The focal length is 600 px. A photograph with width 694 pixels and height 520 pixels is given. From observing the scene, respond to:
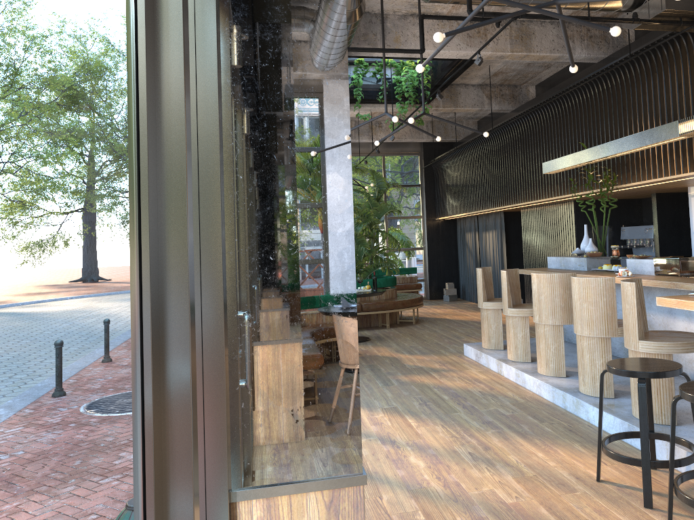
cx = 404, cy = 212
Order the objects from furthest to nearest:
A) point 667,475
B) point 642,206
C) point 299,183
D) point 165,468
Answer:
point 642,206 > point 667,475 > point 299,183 > point 165,468

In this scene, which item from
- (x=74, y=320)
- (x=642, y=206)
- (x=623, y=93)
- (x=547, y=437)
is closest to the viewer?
(x=74, y=320)

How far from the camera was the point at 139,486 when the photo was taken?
2.75 ft

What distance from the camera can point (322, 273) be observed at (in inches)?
70.7

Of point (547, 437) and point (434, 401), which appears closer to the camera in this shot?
point (547, 437)

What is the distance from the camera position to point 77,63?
61cm

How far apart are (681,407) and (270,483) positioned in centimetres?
375

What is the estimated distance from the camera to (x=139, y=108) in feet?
2.94

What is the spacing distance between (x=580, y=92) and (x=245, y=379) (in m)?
7.34

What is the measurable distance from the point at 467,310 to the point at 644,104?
677cm

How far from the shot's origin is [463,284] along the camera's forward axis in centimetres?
1491

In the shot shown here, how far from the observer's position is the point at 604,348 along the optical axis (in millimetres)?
4850

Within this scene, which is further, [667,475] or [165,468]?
[667,475]

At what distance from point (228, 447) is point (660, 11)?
4.98 metres

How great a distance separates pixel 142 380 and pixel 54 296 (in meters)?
0.39

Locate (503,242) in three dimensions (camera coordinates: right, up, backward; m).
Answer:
(2.02, -0.63, -12.30)

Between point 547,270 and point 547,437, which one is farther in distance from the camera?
point 547,270

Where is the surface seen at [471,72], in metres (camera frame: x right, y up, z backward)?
(1.18, 2.48, -10.67)

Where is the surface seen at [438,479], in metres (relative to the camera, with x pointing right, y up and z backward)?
(0.21, -1.65, -3.70)

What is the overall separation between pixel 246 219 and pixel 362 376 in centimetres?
527

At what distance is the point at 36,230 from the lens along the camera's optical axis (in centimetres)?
49

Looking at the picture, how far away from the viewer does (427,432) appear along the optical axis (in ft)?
15.2

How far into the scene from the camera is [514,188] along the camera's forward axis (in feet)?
34.7
